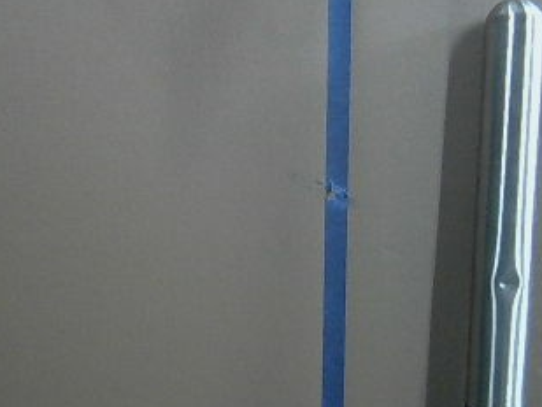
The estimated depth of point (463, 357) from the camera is 36.6 centimetres.
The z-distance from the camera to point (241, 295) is 35.8 centimetres.
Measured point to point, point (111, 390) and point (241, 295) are 7.1 centimetres apart.
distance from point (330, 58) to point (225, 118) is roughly 5.2 centimetres
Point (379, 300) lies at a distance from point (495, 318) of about 5.0 centimetres.
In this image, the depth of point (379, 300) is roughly 36.2 centimetres.
